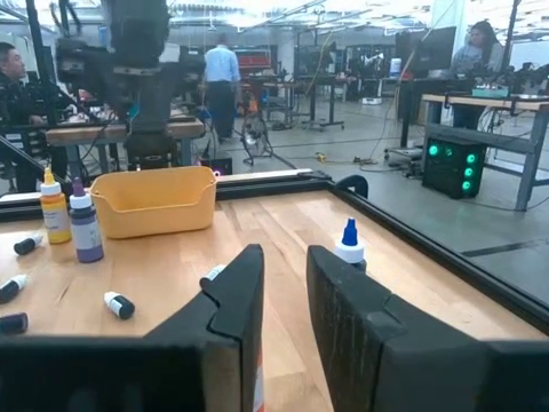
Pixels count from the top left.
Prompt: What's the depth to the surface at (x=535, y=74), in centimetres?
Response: 310.5 cm

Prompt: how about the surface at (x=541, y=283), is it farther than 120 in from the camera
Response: No

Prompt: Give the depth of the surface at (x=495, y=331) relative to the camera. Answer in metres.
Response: 0.379 m

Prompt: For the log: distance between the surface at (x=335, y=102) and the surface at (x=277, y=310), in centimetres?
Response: 511.7 cm

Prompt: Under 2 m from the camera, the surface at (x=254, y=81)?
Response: No

